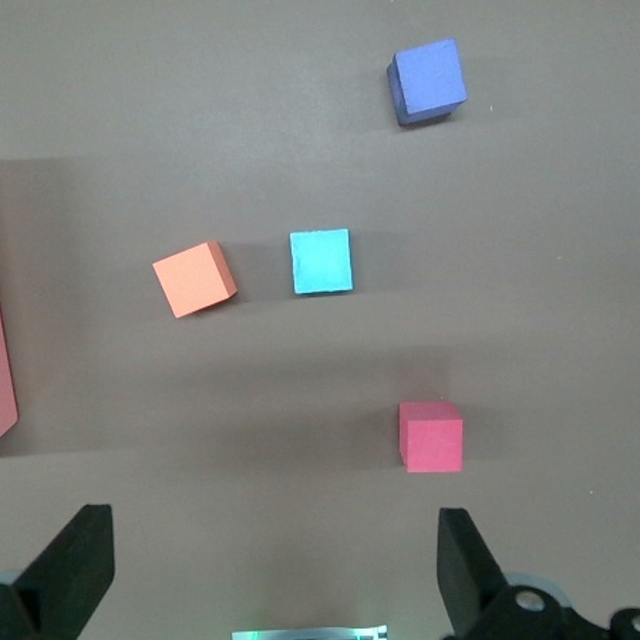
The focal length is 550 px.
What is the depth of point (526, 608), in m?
0.10
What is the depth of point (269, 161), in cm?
59.3
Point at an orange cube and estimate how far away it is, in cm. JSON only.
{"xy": [196, 280], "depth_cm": 55.5}
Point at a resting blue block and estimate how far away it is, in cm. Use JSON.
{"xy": [424, 74], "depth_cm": 52.5}
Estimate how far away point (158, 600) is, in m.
0.68
